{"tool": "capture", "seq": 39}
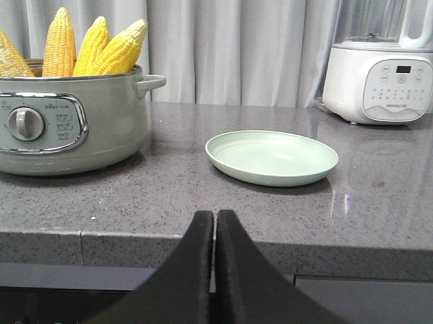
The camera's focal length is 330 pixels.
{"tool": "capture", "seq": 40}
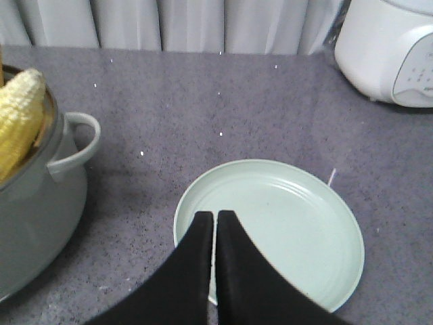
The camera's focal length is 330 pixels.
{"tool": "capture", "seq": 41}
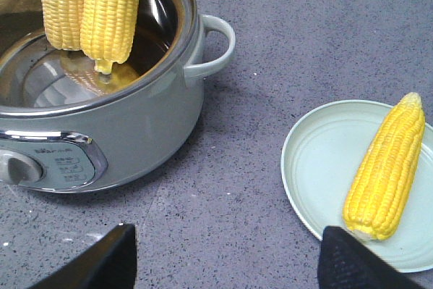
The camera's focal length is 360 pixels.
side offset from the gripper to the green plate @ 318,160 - Right: 98 millimetres
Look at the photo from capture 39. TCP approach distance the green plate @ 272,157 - 391 millimetres
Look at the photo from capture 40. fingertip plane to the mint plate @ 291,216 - 237 millimetres
